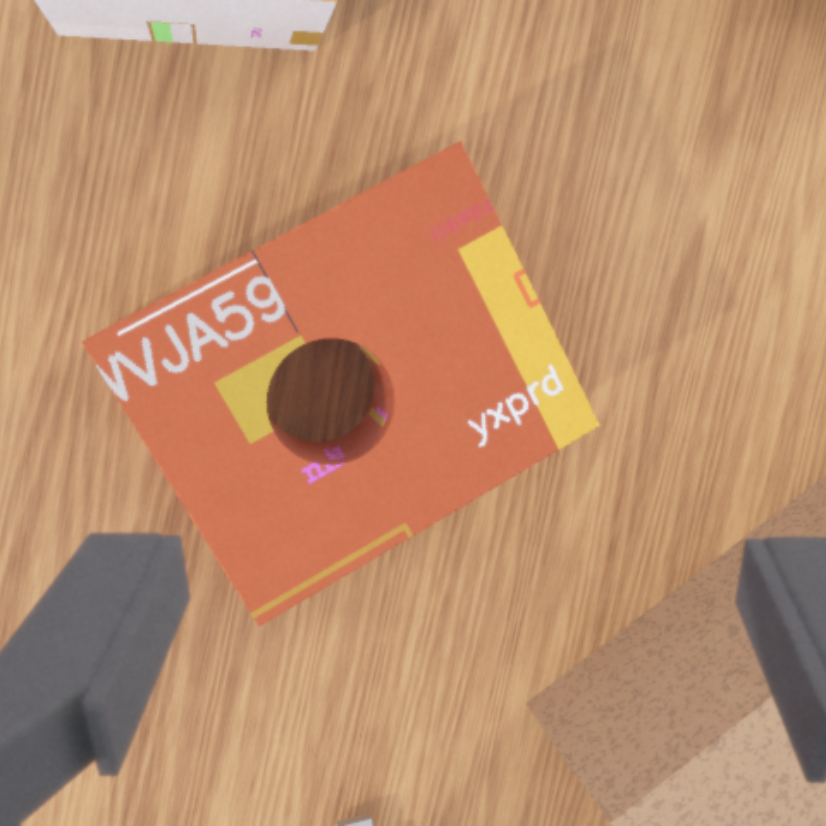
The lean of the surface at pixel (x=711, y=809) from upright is 90°.
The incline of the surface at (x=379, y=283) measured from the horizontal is 0°.
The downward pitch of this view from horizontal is 76°.
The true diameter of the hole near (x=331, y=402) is 36 millimetres.
